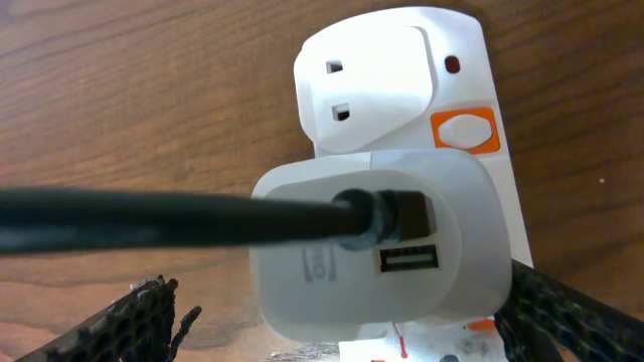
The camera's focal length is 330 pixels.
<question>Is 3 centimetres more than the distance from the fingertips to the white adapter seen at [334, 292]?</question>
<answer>Yes</answer>
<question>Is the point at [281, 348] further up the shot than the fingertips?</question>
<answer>No</answer>
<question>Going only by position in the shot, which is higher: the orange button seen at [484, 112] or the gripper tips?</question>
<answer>The orange button seen at [484, 112]</answer>
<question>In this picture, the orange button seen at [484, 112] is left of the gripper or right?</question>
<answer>Right</answer>
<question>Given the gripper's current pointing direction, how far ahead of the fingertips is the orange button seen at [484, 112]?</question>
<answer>4 centimetres</answer>
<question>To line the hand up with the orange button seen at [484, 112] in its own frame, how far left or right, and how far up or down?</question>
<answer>5 centimetres to the right / 5 centimetres up</answer>
